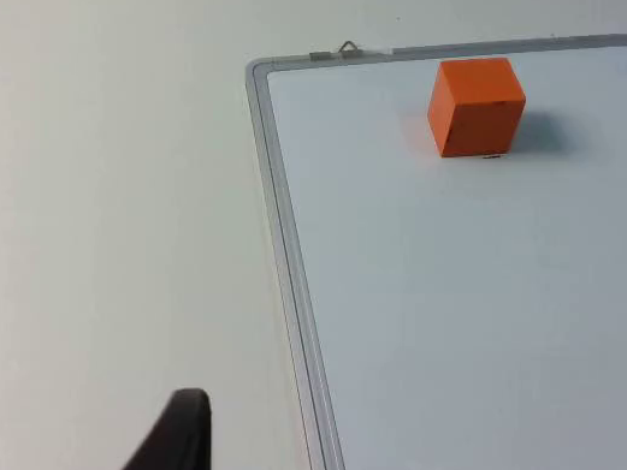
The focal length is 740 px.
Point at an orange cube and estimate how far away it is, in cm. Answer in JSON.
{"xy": [478, 96], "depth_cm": 50.1}
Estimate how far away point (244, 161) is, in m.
0.55
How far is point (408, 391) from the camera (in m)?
0.42
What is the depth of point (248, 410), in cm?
41.5
